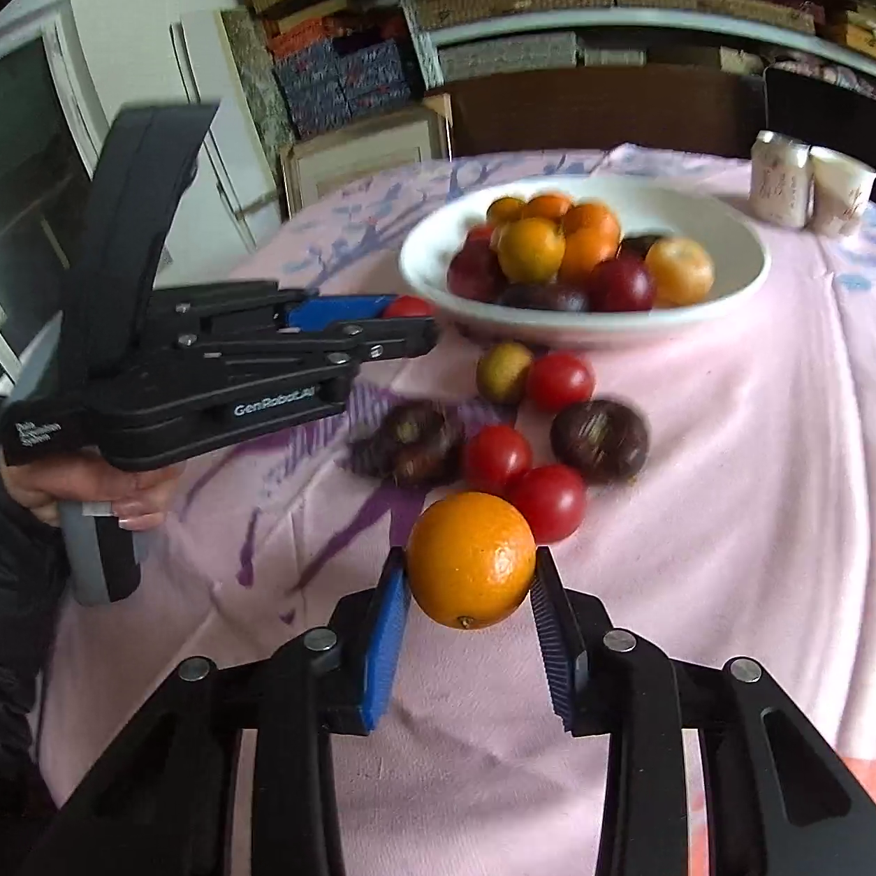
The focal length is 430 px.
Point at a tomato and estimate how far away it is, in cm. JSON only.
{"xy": [548, 497], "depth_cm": 14.8}
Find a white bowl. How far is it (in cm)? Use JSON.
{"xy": [645, 206], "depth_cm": 30.7}
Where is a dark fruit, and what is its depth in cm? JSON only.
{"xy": [594, 436], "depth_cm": 16.5}
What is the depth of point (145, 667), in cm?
14.9
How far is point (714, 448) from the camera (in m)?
0.170
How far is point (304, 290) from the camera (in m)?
0.183
